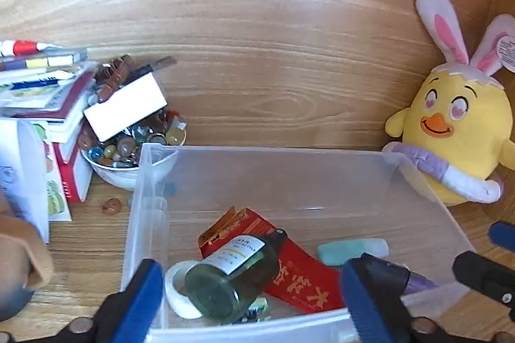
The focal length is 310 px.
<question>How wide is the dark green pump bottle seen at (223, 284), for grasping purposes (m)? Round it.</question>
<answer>0.04m.</answer>
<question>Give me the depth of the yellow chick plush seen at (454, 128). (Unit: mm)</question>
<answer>290mm.</answer>
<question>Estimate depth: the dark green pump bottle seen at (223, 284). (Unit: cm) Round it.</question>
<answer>17cm.</answer>
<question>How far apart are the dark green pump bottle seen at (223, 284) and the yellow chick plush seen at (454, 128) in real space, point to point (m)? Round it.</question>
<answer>0.30m.</answer>
